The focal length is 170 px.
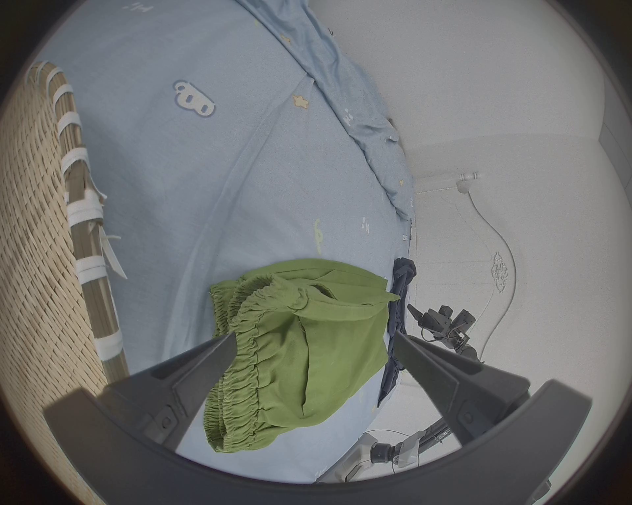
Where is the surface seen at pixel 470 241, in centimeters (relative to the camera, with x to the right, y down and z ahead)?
(93.5, -7.0, 81.1)

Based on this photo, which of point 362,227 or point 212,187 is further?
point 362,227

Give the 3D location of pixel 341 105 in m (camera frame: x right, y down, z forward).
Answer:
(0.062, -0.355, 0.328)

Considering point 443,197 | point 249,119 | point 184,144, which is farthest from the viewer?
point 443,197

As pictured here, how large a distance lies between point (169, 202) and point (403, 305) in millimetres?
773

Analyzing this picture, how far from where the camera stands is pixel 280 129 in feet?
0.664

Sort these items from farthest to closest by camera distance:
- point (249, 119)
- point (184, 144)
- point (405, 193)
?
point (405, 193)
point (249, 119)
point (184, 144)

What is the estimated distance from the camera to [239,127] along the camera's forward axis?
15.3 centimetres

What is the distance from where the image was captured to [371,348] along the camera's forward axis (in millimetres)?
338

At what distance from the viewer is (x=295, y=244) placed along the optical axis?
0.725 ft

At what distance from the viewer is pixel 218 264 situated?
5.49 inches

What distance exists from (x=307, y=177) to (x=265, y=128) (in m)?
0.093

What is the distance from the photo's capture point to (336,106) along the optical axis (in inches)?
12.73

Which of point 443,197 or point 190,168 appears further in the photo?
point 443,197

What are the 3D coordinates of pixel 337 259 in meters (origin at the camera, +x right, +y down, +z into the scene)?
(0.039, 0.011, 0.302)

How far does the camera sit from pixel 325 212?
278mm

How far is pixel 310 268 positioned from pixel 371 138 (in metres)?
0.435

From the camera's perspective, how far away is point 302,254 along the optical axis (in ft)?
0.755

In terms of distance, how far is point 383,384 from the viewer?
1.769 feet

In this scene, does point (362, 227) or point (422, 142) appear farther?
point (422, 142)

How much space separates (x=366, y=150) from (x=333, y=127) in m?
0.158

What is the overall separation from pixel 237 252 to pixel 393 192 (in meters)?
0.645

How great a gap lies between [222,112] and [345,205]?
0.863 feet
